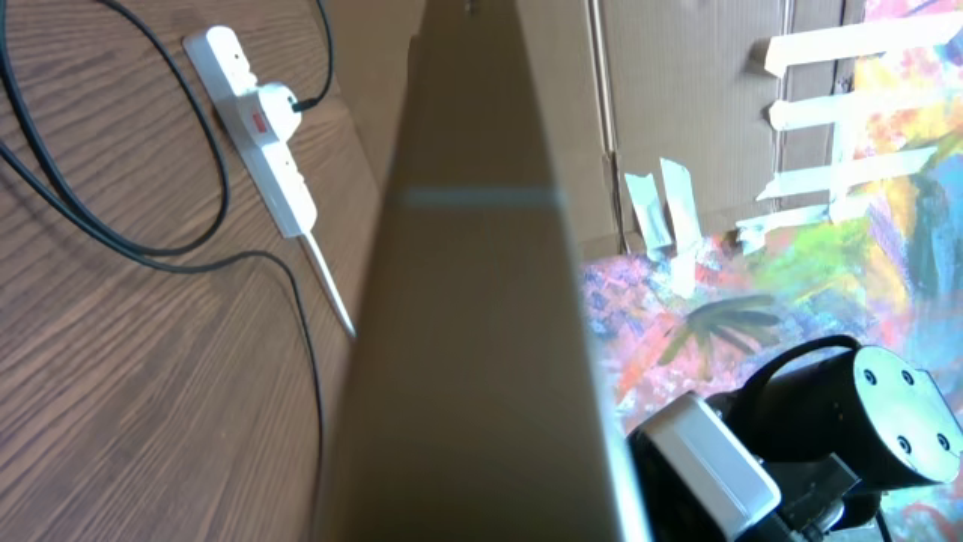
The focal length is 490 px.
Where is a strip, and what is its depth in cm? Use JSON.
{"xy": [840, 175], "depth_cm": 96.2}
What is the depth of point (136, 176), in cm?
33.5
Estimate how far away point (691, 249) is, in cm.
103.3
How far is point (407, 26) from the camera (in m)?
0.803
